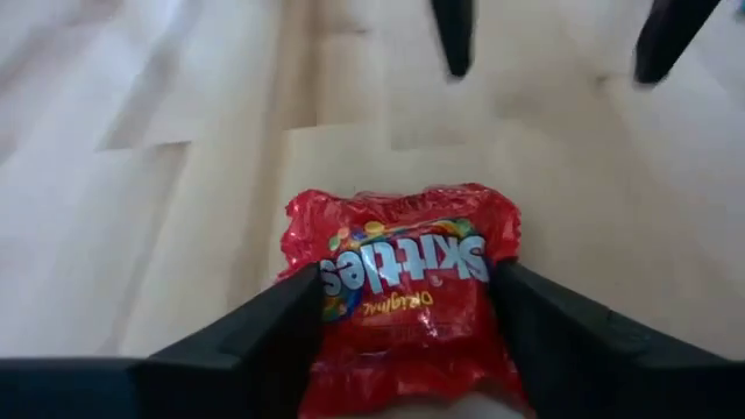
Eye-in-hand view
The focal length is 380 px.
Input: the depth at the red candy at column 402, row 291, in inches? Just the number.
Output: 4.0
